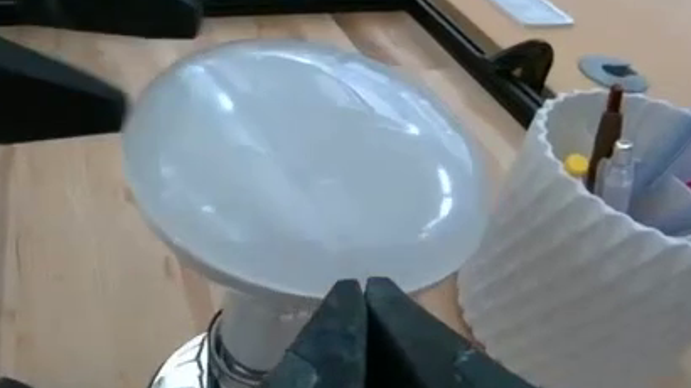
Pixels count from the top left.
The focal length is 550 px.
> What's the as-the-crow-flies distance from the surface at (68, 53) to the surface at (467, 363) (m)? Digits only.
0.490
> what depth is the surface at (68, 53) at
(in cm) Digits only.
46.1
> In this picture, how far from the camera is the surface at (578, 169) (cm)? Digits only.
22.9
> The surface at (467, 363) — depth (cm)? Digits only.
6.9
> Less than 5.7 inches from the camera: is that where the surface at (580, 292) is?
nope
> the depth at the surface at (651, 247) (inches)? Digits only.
8.4
